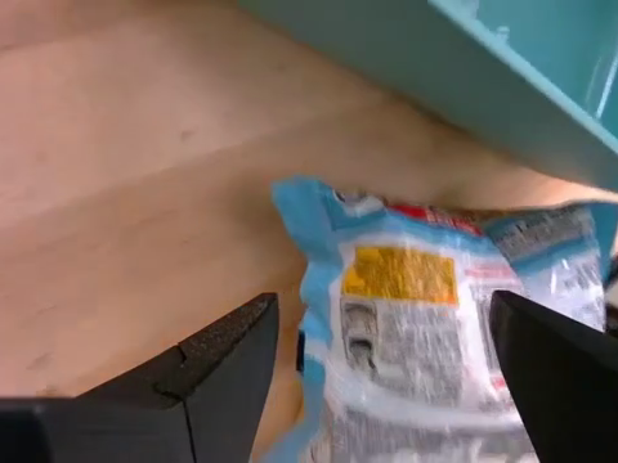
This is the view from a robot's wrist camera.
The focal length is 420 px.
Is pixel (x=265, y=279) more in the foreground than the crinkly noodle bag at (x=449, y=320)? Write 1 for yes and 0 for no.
0

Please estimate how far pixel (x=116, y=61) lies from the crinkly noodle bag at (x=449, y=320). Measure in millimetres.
Approx. 112 millimetres.

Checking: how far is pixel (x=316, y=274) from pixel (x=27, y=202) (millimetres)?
Approx. 73 millimetres.

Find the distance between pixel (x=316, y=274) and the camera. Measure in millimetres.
Approx. 119 millimetres.

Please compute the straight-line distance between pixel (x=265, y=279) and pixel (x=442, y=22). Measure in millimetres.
Approx. 95 millimetres.

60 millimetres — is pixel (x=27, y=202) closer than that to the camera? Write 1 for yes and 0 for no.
0

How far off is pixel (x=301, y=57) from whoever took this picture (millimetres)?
Approx. 128 millimetres.

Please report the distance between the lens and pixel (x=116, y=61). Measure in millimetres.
Approx. 107 millimetres.

